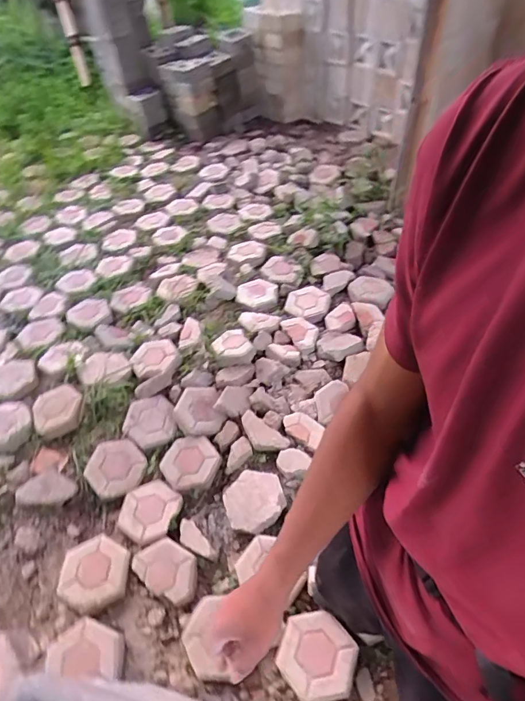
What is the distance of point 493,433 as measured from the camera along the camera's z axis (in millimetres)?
237

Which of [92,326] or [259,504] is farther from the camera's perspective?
[92,326]

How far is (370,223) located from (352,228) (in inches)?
4.40

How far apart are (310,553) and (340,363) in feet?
4.569

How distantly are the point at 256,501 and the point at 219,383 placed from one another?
1.637 feet

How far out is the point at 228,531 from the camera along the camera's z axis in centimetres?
145.9

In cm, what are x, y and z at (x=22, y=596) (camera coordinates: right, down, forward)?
(-75.8, 77.3, 137.8)

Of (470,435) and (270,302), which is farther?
(270,302)

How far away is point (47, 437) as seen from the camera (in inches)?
64.86

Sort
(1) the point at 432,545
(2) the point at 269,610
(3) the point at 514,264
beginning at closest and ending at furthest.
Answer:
(3) the point at 514,264 < (1) the point at 432,545 < (2) the point at 269,610

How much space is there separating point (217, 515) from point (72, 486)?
523 mm

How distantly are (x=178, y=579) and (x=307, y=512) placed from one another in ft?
3.483

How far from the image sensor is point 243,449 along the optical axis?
1.600 m

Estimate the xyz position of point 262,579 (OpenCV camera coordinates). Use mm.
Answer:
(0, 268, 512)

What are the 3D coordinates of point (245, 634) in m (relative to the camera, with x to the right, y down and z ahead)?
(-0.020, 0.334, 0.514)

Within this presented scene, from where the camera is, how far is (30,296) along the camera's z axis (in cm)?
216.7

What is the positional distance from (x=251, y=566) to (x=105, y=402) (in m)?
0.820

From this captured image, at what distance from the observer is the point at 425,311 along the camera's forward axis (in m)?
0.279

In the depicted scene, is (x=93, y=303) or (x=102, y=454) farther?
(x=93, y=303)

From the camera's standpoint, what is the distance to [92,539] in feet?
4.651

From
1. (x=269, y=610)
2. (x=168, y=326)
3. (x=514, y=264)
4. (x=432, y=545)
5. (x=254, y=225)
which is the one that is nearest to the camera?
(x=514, y=264)

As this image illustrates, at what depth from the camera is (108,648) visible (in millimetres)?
1213

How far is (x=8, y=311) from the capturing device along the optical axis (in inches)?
82.35
